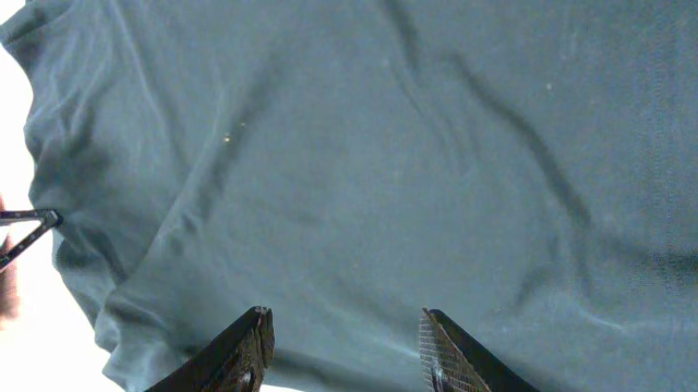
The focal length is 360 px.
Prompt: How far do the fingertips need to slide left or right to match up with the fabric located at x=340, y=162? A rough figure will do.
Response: left by 4 mm

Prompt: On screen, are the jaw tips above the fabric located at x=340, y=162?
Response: no

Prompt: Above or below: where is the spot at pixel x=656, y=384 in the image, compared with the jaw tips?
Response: below

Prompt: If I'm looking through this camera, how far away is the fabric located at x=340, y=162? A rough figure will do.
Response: 248 mm

